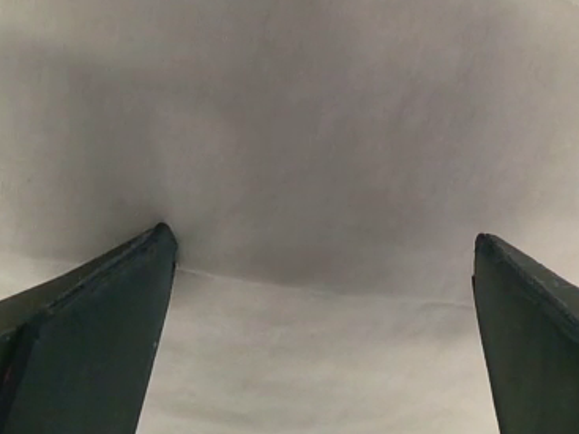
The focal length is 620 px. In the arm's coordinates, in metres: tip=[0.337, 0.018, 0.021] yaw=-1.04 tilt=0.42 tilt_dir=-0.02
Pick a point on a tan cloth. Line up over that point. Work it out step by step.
Tan cloth: at (272, 22)
Spot straight below the gripper: (311, 218)
Offset right in the image ≈ -0.008 m
Offset up in the image ≈ 0.052 m
Image right, in the arm's axes = (cos(yaw), sin(yaw)) = (cos(-1.04), sin(-1.04)) = (0.506, -0.862)
Image up, in the arm's axes = (-sin(yaw), cos(yaw)) = (0.862, 0.506)
Move = offset right × image right + offset up × image up = -0.008 × (0.506, -0.862) + 0.052 × (0.862, 0.506) = (0.041, 0.033) m
New position = tip + move = (0.337, 0.018) + (0.041, 0.033) = (0.378, 0.051) m
Length of the move = √(0.041² + 0.033²) = 0.053 m
Already lined up (within 0.02 m)? 0.053 ≥ 0.02, so no
